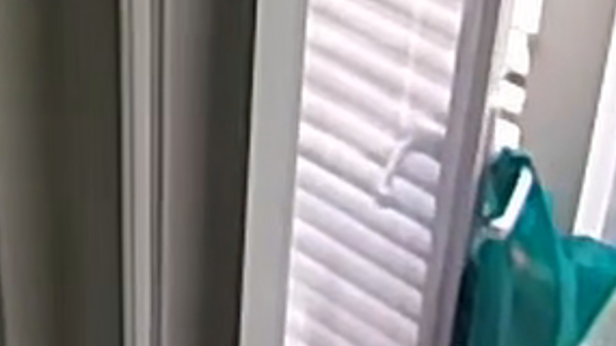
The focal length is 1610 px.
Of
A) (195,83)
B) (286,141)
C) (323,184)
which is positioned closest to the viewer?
(195,83)

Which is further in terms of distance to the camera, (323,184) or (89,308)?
(323,184)

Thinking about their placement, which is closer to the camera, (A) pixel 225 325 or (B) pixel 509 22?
(A) pixel 225 325

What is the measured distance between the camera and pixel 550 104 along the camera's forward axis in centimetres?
177.7

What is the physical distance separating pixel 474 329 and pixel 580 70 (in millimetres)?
298

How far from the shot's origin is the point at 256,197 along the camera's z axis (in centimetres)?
89.0

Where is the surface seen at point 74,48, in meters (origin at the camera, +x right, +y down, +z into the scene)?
(-0.107, -0.057, 0.738)

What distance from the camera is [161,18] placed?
774 millimetres

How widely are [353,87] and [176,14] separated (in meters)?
1.19

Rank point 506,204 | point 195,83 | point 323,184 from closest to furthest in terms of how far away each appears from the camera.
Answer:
1. point 195,83
2. point 506,204
3. point 323,184

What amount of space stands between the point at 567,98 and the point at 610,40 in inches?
3.55

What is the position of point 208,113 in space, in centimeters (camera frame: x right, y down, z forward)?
(-5.1, -3.1, 82.8)

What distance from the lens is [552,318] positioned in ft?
5.55

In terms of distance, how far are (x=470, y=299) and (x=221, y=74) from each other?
3.153 ft

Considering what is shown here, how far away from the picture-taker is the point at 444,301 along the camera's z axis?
1.74 m

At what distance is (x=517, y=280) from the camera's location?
168.6cm

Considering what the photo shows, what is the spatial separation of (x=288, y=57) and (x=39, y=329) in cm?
19.2

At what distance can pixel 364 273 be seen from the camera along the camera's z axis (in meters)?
2.17

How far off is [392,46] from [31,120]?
118.8cm

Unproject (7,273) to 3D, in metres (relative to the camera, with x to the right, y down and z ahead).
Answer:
(-0.149, 0.050, 0.798)

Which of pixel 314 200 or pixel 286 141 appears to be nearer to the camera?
pixel 286 141

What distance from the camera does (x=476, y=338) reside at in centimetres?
173.6

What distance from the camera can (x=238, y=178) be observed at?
873mm
